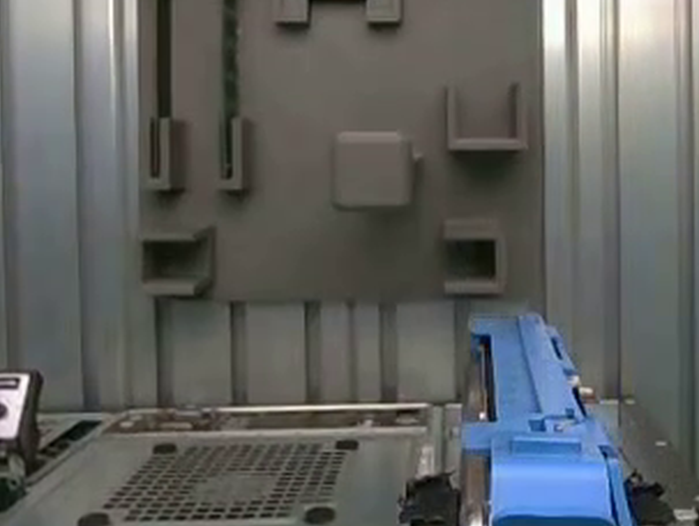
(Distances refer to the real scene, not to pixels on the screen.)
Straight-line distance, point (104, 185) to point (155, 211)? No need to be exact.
About 4 cm, straight-line.
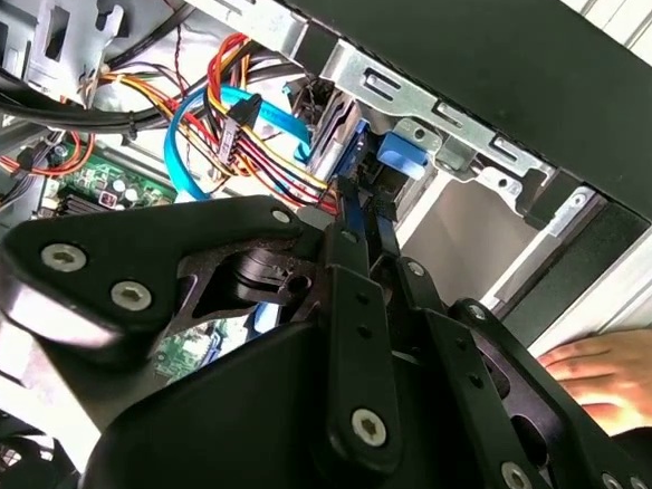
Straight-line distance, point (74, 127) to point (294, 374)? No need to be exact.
About 21 cm, straight-line.
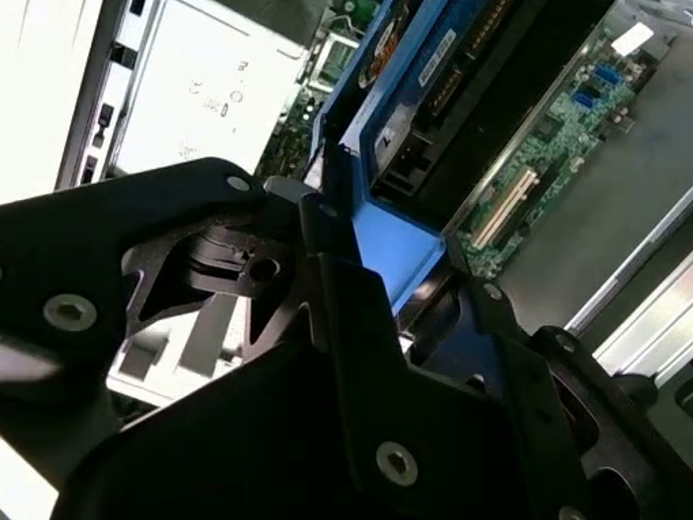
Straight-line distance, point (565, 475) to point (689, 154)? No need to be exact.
About 35 cm, straight-line.
